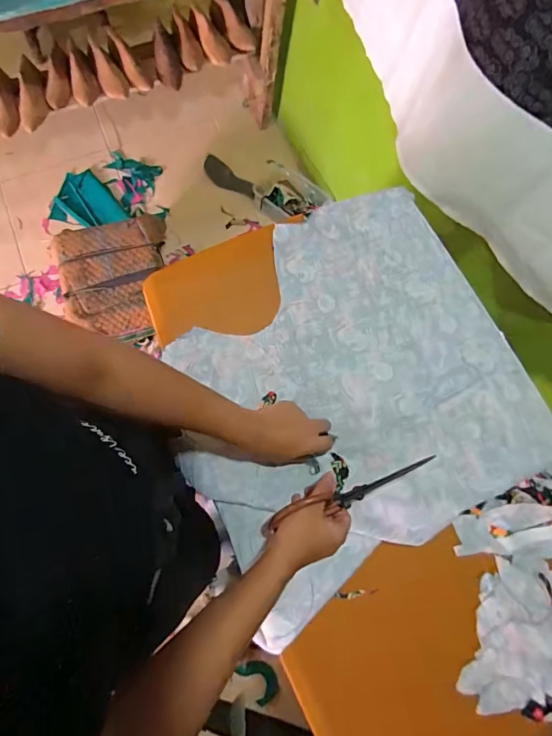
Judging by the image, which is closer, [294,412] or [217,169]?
[294,412]

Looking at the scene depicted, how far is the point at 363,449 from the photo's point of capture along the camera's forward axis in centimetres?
59.2

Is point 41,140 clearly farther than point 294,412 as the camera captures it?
Yes

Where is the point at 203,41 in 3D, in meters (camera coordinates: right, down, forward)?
(-0.251, -1.092, 1.318)

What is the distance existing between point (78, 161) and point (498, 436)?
1635mm

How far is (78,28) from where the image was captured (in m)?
1.568

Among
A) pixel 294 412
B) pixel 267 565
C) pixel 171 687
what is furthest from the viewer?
pixel 294 412

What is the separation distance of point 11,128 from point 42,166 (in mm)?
311

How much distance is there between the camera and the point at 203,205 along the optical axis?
142.2 centimetres

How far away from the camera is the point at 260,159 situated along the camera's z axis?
1.643 meters

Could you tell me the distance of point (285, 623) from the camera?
0.546 m

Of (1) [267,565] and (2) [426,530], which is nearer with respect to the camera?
(1) [267,565]

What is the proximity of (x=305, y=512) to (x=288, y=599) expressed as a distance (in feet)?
0.498

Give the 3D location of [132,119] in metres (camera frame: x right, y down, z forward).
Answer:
(-0.556, -0.957, 1.508)

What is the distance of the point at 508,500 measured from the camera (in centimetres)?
62.2

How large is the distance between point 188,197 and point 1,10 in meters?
0.697

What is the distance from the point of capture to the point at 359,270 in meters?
0.673

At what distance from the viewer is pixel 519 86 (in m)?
0.589

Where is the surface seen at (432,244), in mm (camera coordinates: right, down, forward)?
(247, -204, 698)

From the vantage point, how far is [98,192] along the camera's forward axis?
56.24 inches

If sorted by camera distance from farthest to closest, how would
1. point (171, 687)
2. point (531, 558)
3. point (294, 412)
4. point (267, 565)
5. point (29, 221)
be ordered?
point (29, 221) > point (531, 558) > point (294, 412) > point (267, 565) > point (171, 687)

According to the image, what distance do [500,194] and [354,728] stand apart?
0.821 m

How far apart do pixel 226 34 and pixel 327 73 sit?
14.63 inches
